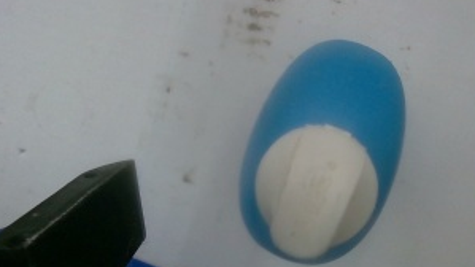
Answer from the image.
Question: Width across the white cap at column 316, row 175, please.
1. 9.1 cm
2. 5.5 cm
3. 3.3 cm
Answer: 3

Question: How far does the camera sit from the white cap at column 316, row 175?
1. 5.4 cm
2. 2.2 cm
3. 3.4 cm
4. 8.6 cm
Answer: 4

